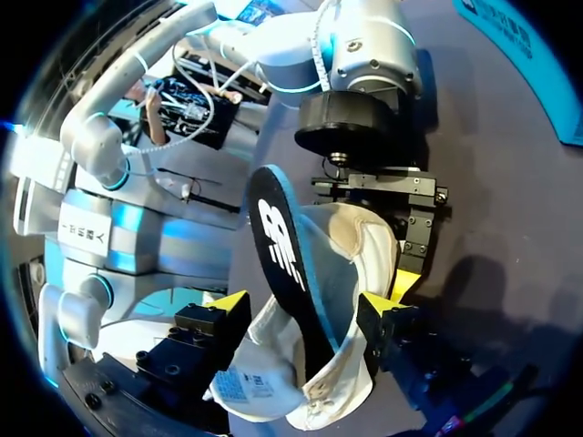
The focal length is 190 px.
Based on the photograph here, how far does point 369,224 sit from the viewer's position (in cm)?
12.4

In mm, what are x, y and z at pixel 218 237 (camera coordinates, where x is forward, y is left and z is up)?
(744, 360, -55)

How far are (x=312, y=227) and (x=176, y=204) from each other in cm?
75.3

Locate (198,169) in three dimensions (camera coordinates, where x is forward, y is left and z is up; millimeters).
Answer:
(1899, 1219, 621)

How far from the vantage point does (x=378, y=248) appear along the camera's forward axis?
12.1 centimetres

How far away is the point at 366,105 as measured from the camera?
0.091 metres

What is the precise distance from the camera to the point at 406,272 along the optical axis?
128mm

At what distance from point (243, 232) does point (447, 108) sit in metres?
0.467

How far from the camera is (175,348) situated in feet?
0.170

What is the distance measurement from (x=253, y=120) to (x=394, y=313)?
137.5 cm

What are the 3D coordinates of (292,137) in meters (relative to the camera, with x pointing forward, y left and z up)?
(0.380, 0.025, 0.186)

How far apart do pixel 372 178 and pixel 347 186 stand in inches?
1.43

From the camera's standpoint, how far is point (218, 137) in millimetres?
1032

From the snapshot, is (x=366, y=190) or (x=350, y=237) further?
(x=366, y=190)

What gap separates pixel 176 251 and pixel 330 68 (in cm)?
72.6

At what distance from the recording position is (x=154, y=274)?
1.774 feet

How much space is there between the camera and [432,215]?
0.124 m

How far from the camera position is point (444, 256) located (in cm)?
14.2

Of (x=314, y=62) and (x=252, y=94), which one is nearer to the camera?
(x=314, y=62)

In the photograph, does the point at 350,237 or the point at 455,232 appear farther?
the point at 455,232

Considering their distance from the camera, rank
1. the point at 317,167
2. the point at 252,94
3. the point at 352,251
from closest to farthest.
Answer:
the point at 352,251, the point at 317,167, the point at 252,94

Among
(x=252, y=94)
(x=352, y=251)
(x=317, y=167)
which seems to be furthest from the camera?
(x=252, y=94)

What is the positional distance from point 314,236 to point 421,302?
0.433 feet
